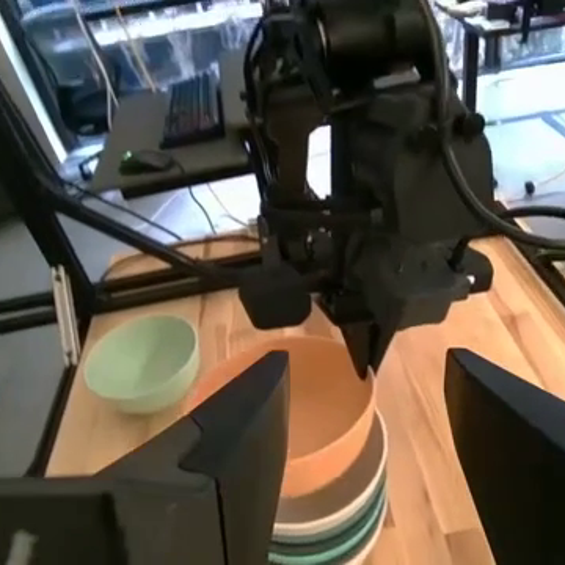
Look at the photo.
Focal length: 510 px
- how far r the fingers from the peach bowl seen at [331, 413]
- 30.3 centimeters
